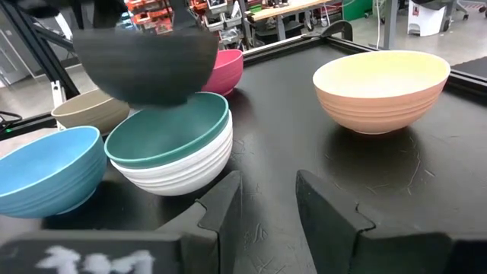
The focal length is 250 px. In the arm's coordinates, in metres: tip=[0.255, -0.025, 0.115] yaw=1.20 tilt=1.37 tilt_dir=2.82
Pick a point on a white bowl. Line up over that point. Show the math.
White bowl: pixel (186, 171)
Where the gripper would land: below the picture
Error right in the picture ≈ -0.090 m
Error up in the picture ≈ 0.112 m
Picture right, in the arm's axes = (cos(yaw), sin(yaw)) = (cos(1.20), sin(1.20)) = (0.362, 0.932)
Picture up, in the arm's axes = (-sin(yaw), cos(yaw)) = (-0.932, 0.362)
Move = error right × picture right + error up × picture up = -0.090 × (0.362, 0.932) + 0.112 × (-0.932, 0.362) = (-0.137, -0.043) m
Goal = tip + move = (0.255, -0.025) + (-0.137, -0.043) = (0.118, -0.068) m
Distance to move = √((-0.137)² + (-0.043)²) = 0.144 m
Lined up before moving (within 0.02 m)? 0.144 ≥ 0.02, so no
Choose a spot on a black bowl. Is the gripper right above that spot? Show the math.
Black bowl: pixel (146, 61)
Where the gripper would land: below the picture
Error right in the picture ≈ -0.089 m
Error up in the picture ≈ 0.132 m
Picture right, in the arm's axes = (cos(yaw), sin(yaw)) = (cos(1.20), sin(1.20)) = (0.362, 0.932)
Picture up, in the arm's axes = (-sin(yaw), cos(yaw)) = (-0.932, 0.362)
Move = error right × picture right + error up × picture up = -0.089 × (0.362, 0.932) + 0.132 × (-0.932, 0.362) = (-0.155, -0.035) m
Goal = tip + move = (0.255, -0.025) + (-0.155, -0.035) = (0.100, -0.060) m
Distance to move = √((-0.155)² + (-0.035)²) = 0.159 m
Lined up (within 0.02 m)? 0.159 ≥ 0.02, so no
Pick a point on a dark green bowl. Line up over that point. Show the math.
Dark green bowl: pixel (169, 132)
Where the gripper would land: below the picture
Error right in the picture ≈ -0.145 m
Error up in the picture ≈ 0.228 m
Picture right, in the arm's axes = (cos(yaw), sin(yaw)) = (cos(1.20), sin(1.20)) = (0.362, 0.932)
Picture up, in the arm's axes = (-sin(yaw), cos(yaw)) = (-0.932, 0.362)
Move = error right × picture right + error up × picture up = -0.145 × (0.362, 0.932) + 0.228 × (-0.932, 0.362) = (-0.265, -0.053) m
Goal = tip + move = (0.255, -0.025) + (-0.265, -0.053) = (-0.010, -0.078) m
Distance to move = √((-0.265)² + (-0.053)²) = 0.270 m
Lined up before moving (within 0.02 m)? 0.270 ≥ 0.02, so no
